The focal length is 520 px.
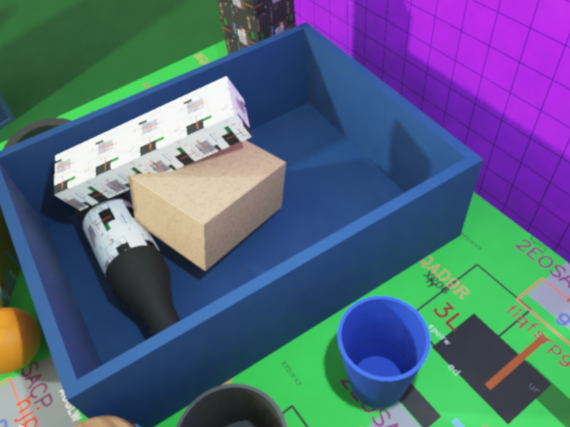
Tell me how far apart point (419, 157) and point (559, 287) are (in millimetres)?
193

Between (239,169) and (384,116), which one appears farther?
(384,116)

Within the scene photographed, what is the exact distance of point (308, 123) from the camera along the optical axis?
70.5 centimetres

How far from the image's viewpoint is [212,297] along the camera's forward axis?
1.801 feet

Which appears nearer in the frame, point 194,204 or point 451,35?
point 194,204

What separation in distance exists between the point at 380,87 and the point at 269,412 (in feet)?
1.133

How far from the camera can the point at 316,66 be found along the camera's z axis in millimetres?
660

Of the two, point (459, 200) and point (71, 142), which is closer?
point (459, 200)

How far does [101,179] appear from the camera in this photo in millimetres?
508

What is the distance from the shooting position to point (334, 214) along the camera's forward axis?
1.979 feet

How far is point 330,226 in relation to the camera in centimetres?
59.3

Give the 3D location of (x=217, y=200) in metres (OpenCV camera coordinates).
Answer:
(-0.064, -0.012, 0.495)

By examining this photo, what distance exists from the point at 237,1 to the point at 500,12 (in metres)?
0.301

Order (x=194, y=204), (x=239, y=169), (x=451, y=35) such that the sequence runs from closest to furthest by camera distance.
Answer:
(x=194, y=204) < (x=239, y=169) < (x=451, y=35)

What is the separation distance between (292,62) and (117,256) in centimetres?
33.1

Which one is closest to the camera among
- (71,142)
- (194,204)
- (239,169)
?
(194,204)

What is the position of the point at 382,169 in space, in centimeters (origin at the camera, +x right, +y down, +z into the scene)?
(11.9, -5.4, 63.6)

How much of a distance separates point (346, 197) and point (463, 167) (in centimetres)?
17.0

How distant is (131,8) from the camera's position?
2563mm

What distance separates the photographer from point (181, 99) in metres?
0.503

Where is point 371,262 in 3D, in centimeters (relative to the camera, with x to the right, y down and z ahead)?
(8.2, 4.7, 49.5)

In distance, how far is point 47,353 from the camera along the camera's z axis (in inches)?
20.80

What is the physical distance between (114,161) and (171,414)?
242mm
